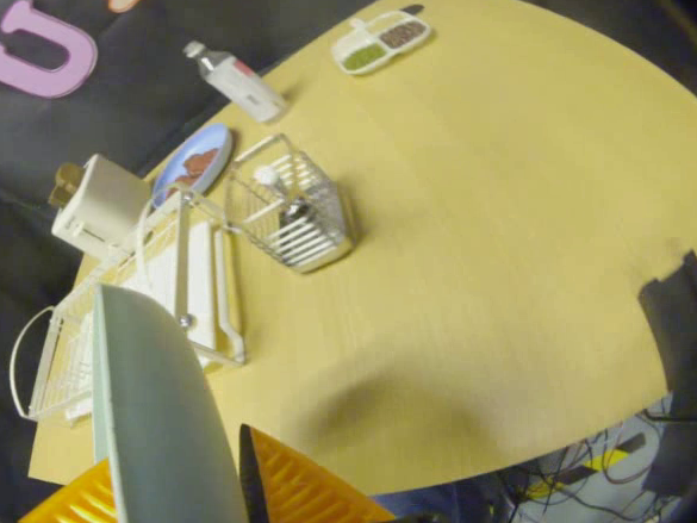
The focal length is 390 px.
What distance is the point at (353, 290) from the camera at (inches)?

13.7 inches, roughly.

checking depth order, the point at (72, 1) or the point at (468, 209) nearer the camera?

The point at (468, 209) is the nearer one.

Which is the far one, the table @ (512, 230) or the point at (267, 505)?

The table @ (512, 230) is the farther one.

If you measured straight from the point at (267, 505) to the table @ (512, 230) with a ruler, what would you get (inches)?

They're about 11.5 inches apart.

